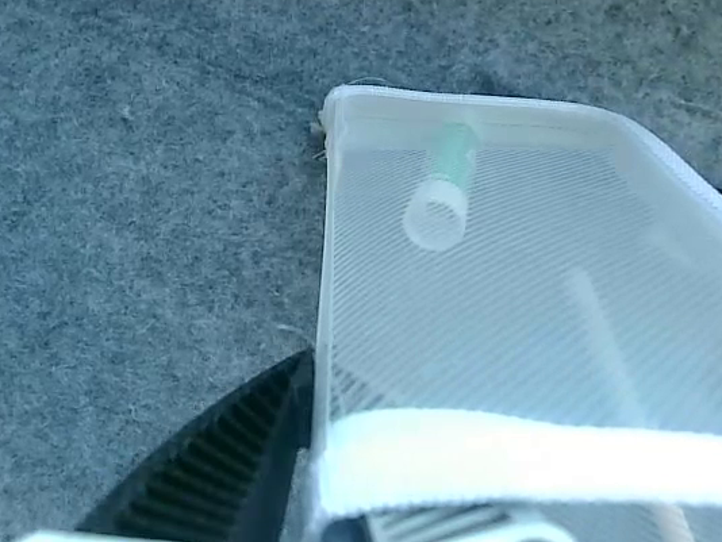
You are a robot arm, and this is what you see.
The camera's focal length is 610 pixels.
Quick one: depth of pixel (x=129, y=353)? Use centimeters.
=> 26.1
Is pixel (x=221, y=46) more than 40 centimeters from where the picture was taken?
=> no
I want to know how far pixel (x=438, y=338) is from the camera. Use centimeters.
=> 25.4
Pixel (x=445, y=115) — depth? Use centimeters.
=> 25.3
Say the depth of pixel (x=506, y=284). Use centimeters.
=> 25.3
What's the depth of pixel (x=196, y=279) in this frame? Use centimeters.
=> 26.0
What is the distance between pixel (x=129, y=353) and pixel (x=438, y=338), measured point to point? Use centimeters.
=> 13.3
